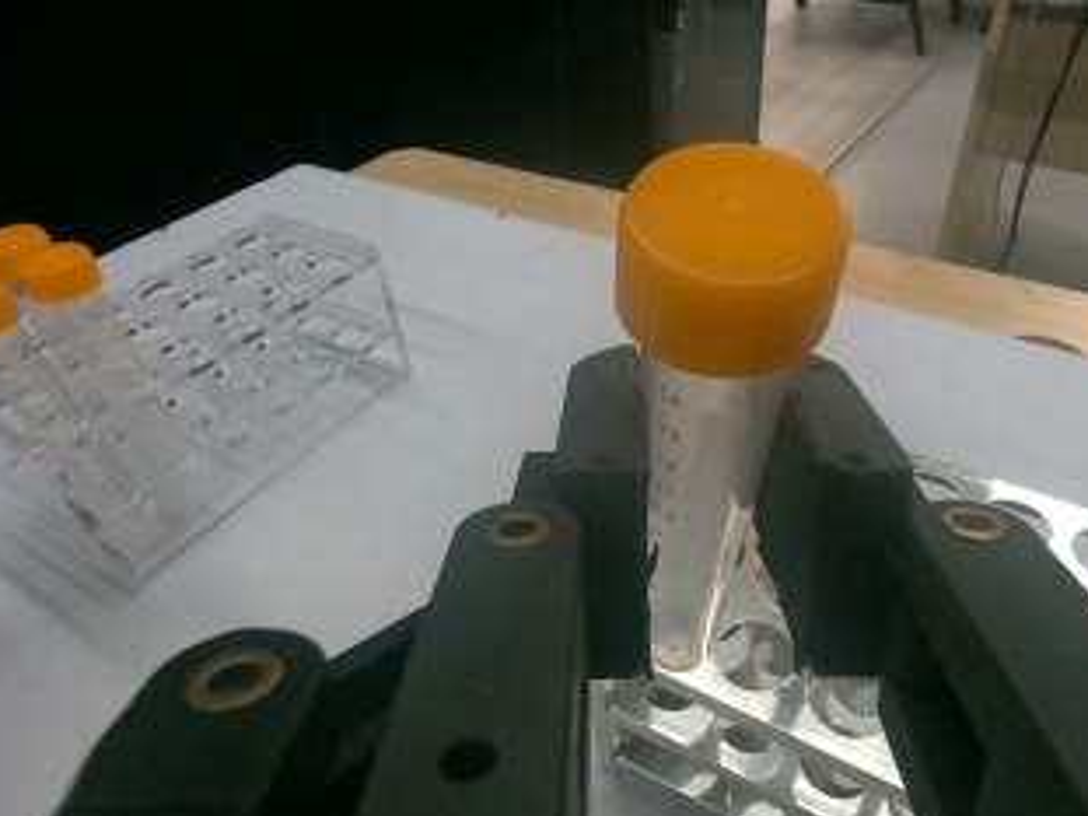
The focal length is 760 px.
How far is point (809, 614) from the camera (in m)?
0.080
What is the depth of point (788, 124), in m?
2.505
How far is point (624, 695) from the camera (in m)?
0.203
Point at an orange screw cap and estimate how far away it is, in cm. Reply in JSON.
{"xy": [57, 271], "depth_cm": 23.5}
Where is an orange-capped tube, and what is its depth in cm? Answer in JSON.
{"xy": [732, 222], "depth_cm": 6.7}
